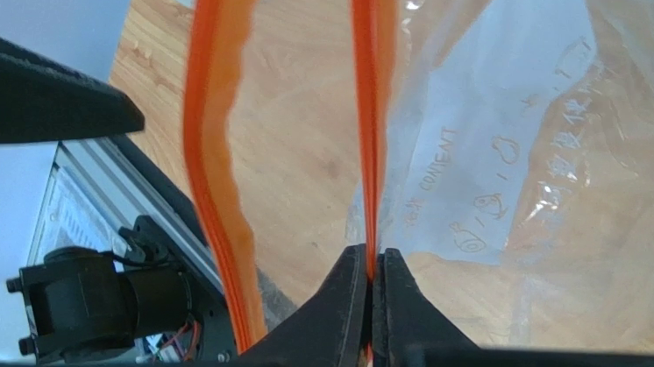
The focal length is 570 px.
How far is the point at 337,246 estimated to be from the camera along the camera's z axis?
17.09 inches

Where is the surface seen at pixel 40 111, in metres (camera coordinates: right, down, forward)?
(-0.072, -0.018, 0.149)

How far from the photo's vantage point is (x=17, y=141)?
15.9 cm

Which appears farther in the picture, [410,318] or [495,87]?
[495,87]

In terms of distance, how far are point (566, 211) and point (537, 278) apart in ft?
0.145

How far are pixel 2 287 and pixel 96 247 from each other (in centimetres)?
24.5

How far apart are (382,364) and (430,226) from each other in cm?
30.0

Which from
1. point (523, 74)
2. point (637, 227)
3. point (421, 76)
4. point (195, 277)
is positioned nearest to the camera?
point (637, 227)

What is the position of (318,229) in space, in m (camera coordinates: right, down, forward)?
(-0.005, 0.037, 0.447)

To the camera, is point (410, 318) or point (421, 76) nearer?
point (410, 318)

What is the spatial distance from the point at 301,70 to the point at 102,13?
13.14 inches

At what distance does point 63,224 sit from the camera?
29.02 inches

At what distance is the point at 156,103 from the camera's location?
60.1 centimetres

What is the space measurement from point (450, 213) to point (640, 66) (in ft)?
0.456

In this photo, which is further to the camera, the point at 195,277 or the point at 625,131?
the point at 195,277

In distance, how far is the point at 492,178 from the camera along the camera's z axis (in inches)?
13.48

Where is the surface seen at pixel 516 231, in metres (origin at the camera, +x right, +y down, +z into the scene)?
(0.116, 0.029, 0.335)

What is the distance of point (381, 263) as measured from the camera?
12.9 centimetres

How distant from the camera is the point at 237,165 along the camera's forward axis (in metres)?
0.514

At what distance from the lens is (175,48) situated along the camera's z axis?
577mm

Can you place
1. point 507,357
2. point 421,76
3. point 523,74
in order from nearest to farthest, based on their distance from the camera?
point 507,357 → point 523,74 → point 421,76

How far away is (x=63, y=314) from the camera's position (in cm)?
43.6

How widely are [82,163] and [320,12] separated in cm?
40.0
